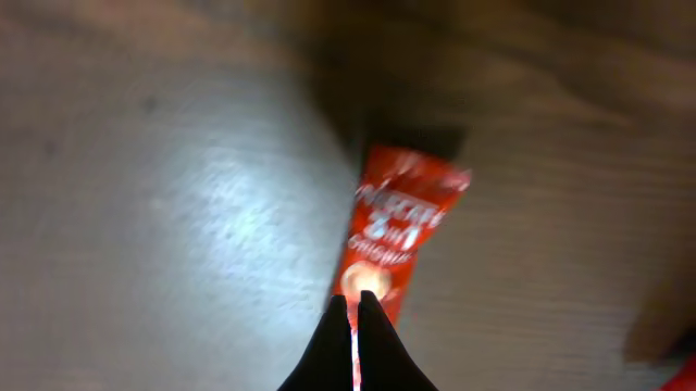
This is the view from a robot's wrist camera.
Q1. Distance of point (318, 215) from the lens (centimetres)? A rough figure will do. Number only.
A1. 13

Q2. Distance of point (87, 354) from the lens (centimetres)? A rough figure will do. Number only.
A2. 15

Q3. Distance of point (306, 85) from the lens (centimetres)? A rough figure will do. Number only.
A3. 11

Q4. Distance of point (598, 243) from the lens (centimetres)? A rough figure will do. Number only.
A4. 14

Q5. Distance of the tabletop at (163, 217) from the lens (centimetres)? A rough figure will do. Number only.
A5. 13

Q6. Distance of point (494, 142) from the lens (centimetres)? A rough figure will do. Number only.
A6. 12

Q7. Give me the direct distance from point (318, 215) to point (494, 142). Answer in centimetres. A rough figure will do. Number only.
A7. 7

